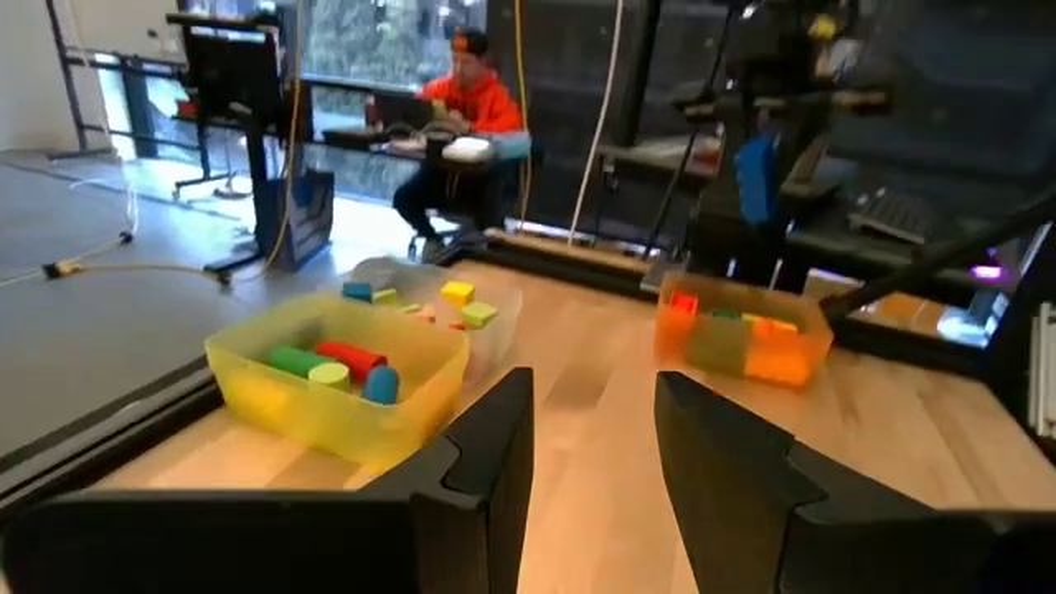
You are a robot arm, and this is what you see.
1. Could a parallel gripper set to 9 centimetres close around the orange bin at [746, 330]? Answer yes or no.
No
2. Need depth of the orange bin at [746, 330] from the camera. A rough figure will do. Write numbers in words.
Fifty-eight centimetres
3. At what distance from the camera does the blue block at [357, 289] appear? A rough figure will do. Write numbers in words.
Fifty-five centimetres
